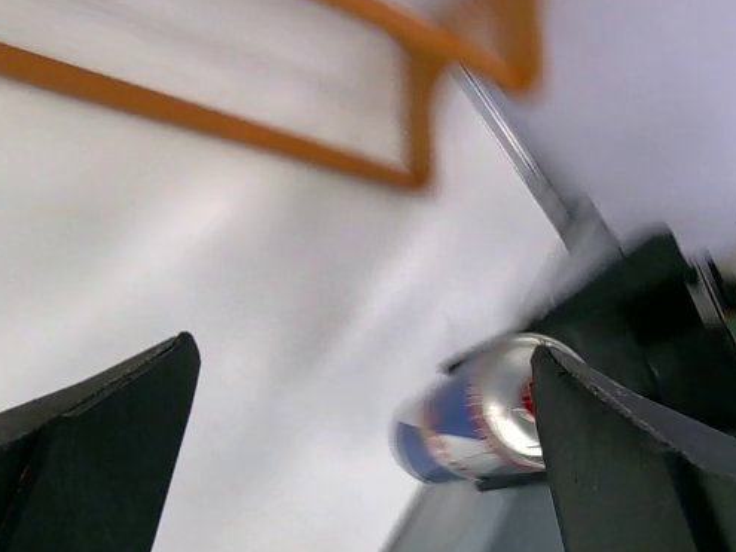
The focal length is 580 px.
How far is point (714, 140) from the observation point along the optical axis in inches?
25.37

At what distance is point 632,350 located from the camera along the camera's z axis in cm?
26.0

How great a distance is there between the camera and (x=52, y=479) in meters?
0.09

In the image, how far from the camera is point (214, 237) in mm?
459

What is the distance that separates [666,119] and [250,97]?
1.553 feet

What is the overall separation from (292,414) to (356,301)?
116 mm

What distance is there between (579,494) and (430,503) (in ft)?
1.47

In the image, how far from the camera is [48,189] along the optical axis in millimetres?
397

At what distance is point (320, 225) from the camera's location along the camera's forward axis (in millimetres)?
519

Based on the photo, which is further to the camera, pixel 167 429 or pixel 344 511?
pixel 344 511

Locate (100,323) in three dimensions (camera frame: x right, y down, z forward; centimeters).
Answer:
(-18.2, 3.2, 39.9)

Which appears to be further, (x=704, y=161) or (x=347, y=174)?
(x=704, y=161)

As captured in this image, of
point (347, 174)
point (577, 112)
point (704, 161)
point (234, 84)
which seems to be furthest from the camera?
point (577, 112)

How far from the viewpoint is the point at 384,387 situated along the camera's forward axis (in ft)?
1.72

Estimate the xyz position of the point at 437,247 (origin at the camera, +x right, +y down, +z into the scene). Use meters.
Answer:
(0.072, -0.029, 0.597)

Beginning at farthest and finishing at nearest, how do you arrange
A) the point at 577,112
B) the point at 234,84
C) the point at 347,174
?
the point at 577,112 → the point at 347,174 → the point at 234,84

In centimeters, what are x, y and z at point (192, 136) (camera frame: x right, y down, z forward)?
(-13.9, -11.0, 46.5)

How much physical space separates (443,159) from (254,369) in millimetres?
313

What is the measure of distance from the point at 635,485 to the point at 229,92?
0.47m

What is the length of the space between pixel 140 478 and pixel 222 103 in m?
0.42

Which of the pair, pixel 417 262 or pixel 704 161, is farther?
pixel 704 161

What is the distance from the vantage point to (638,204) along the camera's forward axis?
0.75 m

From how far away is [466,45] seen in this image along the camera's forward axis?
16.90 inches
